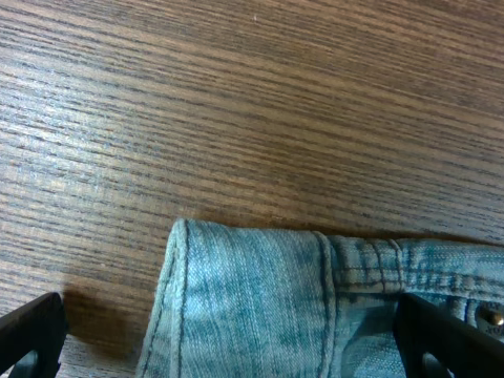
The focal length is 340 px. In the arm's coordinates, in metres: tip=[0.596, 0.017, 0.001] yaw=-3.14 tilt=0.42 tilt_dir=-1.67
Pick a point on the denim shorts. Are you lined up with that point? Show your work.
Denim shorts: at (277, 297)
Spot straight below the gripper: (229, 310)
Offset right in the image ≈ 0.014 m
Offset up in the image ≈ 0.003 m
Image right, in the arm's axes = (cos(yaw), sin(yaw)) = (cos(-3.14), sin(-3.14)) = (-1.000, -0.002)
Image up, in the arm's axes = (-sin(yaw), cos(yaw)) = (0.002, -1.000)
Move = offset right · image right + offset up · image up = 0.014 · (-1.000, -0.002) + 0.003 · (0.002, -1.000) = (-0.014, -0.003) m
Goal = tip + move = (0.596, 0.017) + (-0.014, -0.003) = (0.582, 0.014) m
Length of the move = √((-0.014)² + (-0.003)²) = 0.014 m
Lined up (within 0.02 m)? 0.014 < 0.02, so yes
